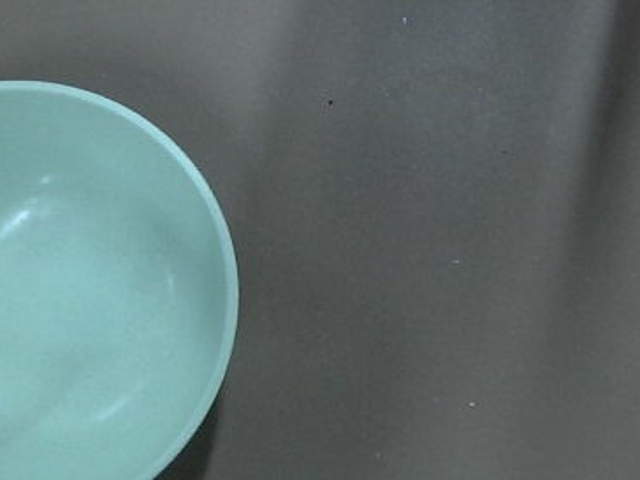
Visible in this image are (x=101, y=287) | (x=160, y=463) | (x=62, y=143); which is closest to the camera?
(x=160, y=463)

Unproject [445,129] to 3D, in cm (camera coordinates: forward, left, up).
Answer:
(30.9, -4.8, 4.3)

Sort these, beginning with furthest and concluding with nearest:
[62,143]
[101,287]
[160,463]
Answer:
[101,287] > [62,143] > [160,463]

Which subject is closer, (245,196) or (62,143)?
(62,143)

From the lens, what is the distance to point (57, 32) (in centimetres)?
32.0

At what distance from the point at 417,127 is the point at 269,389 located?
113 mm

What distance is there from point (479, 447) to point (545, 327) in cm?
5.1

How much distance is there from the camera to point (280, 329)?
0.30 m

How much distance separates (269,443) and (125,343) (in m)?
0.06

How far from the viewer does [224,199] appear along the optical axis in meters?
0.31

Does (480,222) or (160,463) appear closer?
(160,463)

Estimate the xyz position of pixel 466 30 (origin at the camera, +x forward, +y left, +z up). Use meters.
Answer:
(0.313, -0.057, 0.082)

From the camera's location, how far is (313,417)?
299mm

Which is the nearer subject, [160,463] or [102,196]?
[160,463]

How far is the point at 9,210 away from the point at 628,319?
0.23m

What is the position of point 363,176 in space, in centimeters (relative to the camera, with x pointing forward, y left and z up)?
(30.8, -1.6, 2.4)

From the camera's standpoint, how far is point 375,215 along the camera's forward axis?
1.005 ft

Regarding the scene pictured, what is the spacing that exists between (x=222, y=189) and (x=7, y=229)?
76 millimetres

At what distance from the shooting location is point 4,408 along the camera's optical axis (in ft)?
0.97

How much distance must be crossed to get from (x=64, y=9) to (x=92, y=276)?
104mm

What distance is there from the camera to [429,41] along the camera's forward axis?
0.31 m

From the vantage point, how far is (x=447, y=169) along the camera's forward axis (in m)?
0.31

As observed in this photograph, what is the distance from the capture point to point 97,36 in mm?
319
